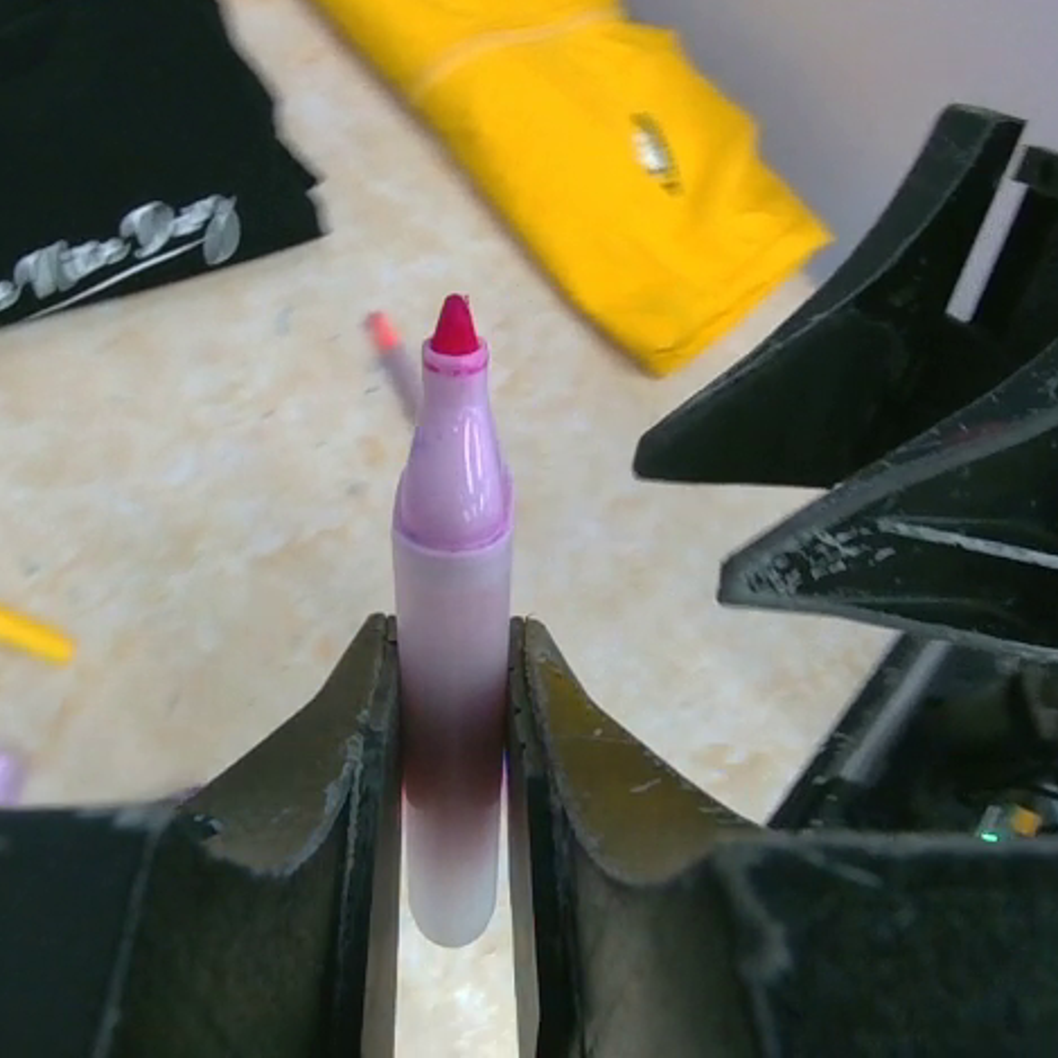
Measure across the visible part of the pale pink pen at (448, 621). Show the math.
Real size ≈ 1.4 cm
Opposite edges: (398, 621), (508, 621)
Size in the image = 508 − 398 = 110 px
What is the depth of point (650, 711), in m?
0.504
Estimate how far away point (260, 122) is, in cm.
52.5
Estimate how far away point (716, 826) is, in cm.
7.6
